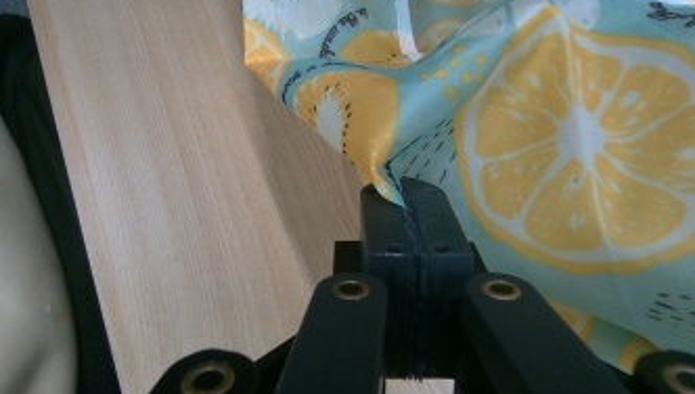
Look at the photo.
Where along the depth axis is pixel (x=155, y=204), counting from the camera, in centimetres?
That's 21.1 cm.
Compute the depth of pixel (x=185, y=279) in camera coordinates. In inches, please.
Close to 7.9 in.
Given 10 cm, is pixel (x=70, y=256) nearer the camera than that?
no
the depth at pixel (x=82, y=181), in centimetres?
It's 21.6 cm away.
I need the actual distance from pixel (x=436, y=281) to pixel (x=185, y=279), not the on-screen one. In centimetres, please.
Close to 14.9 cm.
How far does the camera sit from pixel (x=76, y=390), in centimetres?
About 23.6 cm from the camera.
